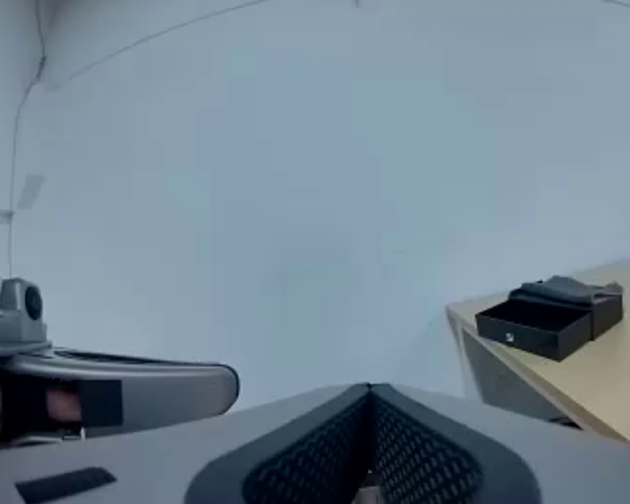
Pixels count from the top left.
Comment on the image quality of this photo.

The photo is evenly lit but rather soft and low in detail, with a cool bluish tint.

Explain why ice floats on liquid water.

Ice floats because water expands as it freezes, making ice less dense than liquid water.

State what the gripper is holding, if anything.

Nothing visible

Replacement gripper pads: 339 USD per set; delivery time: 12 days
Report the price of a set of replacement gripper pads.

339 USD

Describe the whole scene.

A large, plain pale wall fills most of the view, with thin cables running along it at the upper left. A light wooden table on the right holds an open black box with dark grey cloth on it. Grey gripper parts with dark textured pads are at the bottom, and another grey device is at the left.

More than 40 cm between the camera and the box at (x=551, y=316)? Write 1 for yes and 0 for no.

1

